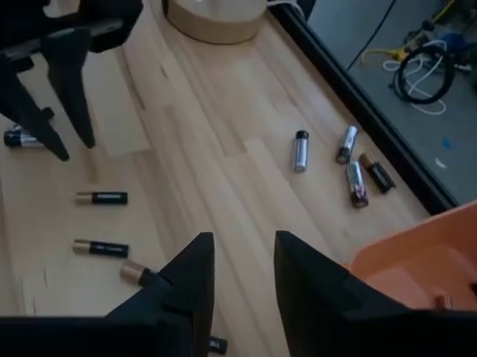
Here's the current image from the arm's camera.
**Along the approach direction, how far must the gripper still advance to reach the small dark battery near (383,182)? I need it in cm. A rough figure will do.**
Still 23 cm.

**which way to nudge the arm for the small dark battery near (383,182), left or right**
Pretty sure it's right.

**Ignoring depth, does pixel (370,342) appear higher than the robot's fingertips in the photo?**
No.

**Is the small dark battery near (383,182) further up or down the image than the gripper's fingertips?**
In the image, the small dark battery near (383,182) appears further up.

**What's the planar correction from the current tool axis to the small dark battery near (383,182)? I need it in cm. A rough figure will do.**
Shift 18 cm right and 6 cm down.

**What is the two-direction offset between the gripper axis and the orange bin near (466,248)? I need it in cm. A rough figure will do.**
Move the gripper 23 cm right and 11 cm down.

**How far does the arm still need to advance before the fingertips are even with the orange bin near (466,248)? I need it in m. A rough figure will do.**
Around 0.18 m to go.

